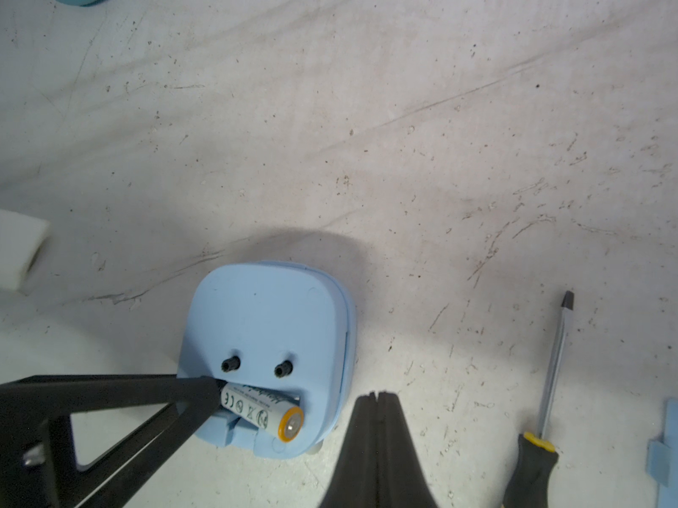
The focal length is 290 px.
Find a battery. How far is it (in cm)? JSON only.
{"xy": [260, 412], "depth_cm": 13.8}
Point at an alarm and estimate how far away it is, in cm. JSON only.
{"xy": [271, 321], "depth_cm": 14.9}
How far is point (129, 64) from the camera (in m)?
0.25
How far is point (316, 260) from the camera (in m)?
0.19
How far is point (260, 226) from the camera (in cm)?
20.3
